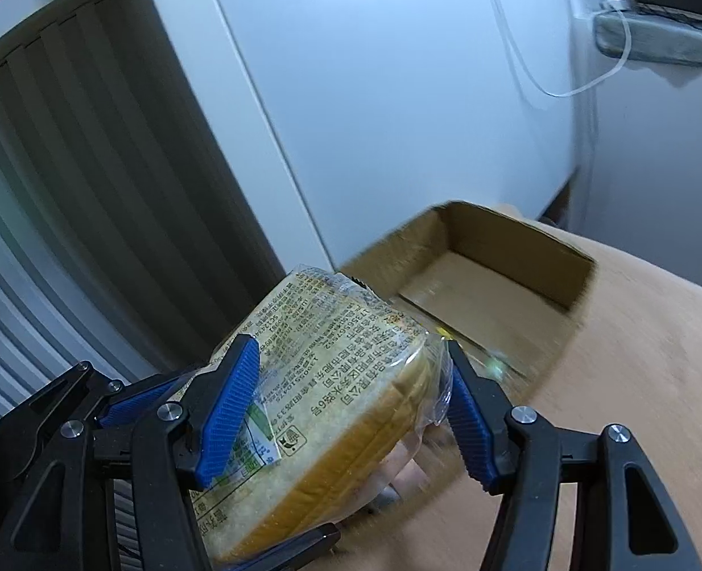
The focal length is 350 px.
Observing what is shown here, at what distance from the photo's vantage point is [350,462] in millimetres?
88

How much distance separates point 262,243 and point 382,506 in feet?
0.650

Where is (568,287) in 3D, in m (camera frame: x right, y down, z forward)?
(0.173, 0.005, 0.240)

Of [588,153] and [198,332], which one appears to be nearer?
[198,332]

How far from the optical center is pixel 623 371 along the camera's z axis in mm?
201

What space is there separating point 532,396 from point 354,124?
24.5 cm

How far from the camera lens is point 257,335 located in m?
0.128

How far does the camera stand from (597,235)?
68.4cm

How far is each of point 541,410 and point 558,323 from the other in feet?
0.251

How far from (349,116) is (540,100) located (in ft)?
1.208

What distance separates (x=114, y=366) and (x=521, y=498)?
43.2cm

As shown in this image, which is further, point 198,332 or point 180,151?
point 198,332

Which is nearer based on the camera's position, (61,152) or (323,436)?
(323,436)

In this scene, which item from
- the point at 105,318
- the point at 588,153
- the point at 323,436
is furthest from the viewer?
the point at 588,153

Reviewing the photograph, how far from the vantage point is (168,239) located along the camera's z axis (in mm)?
320

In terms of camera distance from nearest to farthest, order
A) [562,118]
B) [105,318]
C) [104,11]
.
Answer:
[104,11] < [105,318] < [562,118]

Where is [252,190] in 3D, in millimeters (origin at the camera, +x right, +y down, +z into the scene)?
(-65, -62, 218)

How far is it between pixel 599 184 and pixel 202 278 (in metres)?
0.772

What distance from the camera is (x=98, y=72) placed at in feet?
0.670

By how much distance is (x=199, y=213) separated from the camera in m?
0.325

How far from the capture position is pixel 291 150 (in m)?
0.229

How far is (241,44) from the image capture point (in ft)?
0.569

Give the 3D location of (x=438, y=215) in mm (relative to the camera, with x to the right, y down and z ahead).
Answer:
(84, -66, 322)
